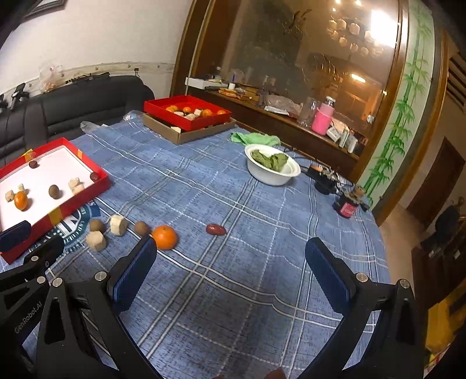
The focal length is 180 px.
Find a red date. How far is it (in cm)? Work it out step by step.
Pixel: (216, 229)
Endpoints: (205, 228), (226, 230)
Size in pixels = sqrt((226 - 205)^2 + (230 - 228)^2) = 21 px
True size: about 3.3 cm
Distance from the camera = focal length * true size / size in pixels = 180 * 3.3 / 21 = 28.3 cm
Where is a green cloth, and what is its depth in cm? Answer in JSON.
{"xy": [255, 138], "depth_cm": 60.1}
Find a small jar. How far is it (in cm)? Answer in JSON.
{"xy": [348, 205], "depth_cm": 38.8}
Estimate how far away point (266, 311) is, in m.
0.19
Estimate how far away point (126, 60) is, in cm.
100.2
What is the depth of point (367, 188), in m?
0.78
